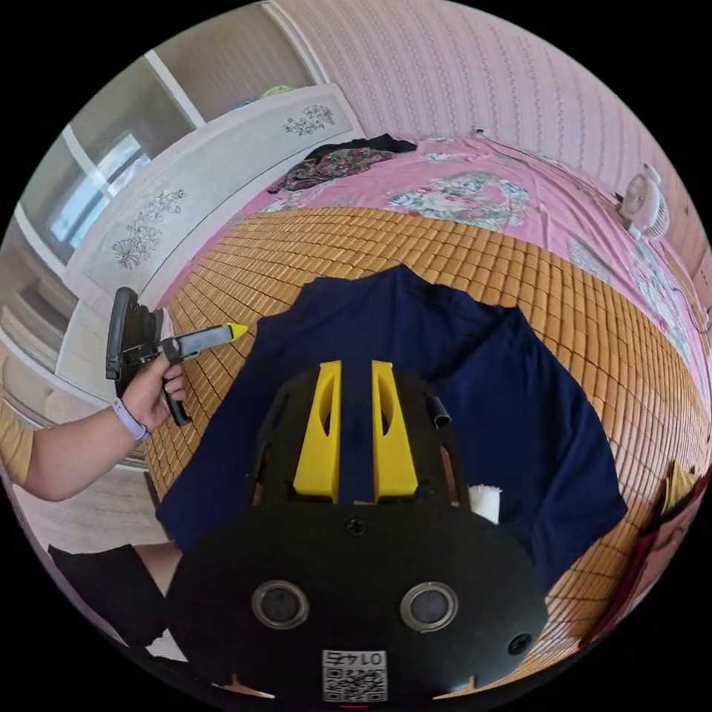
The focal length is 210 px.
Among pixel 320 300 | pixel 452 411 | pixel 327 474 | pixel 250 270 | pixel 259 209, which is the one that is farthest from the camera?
pixel 259 209

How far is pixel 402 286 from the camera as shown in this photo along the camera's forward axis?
0.26 m

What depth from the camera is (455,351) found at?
214mm

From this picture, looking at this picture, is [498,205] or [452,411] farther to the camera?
[498,205]

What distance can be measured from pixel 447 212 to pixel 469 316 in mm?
279

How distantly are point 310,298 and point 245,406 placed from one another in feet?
0.59

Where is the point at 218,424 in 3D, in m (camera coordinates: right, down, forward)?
(-0.207, 0.089, 0.259)

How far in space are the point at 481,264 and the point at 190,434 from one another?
54.2cm

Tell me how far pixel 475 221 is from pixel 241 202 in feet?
3.21

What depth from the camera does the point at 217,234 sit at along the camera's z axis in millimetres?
671

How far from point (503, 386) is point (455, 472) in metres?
0.17

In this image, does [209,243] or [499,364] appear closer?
[499,364]

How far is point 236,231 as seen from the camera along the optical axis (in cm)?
60.2

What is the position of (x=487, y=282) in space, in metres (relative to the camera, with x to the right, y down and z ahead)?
(0.177, -0.112, 0.241)

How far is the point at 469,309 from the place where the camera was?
224 millimetres

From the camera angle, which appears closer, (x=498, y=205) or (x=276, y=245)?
(x=498, y=205)

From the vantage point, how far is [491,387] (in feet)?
0.62

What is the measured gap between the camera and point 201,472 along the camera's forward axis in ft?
0.77

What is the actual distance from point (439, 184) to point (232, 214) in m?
0.87

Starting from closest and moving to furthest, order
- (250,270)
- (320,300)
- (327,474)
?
(327,474), (320,300), (250,270)

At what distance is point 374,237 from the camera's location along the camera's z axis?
343 millimetres

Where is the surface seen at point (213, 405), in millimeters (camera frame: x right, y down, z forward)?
(-232, 66, 282)

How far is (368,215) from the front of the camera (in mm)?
383
